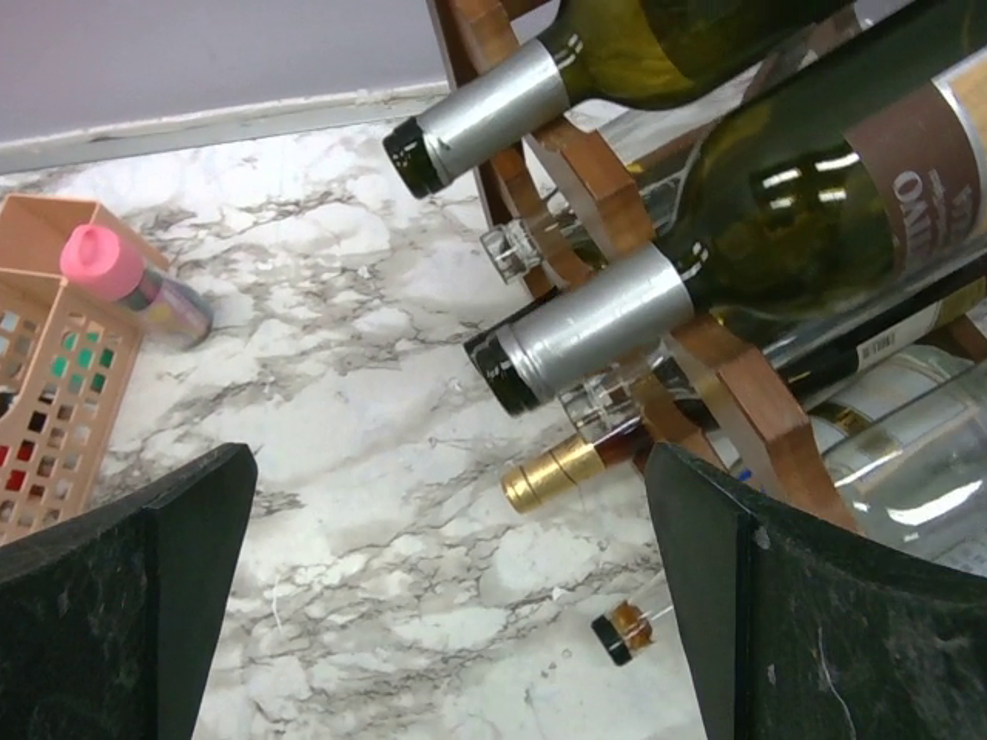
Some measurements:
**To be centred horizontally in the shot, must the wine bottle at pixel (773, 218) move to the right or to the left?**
Left.

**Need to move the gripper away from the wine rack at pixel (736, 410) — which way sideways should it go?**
Left.

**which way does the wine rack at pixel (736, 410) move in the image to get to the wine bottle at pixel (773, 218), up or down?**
Up.

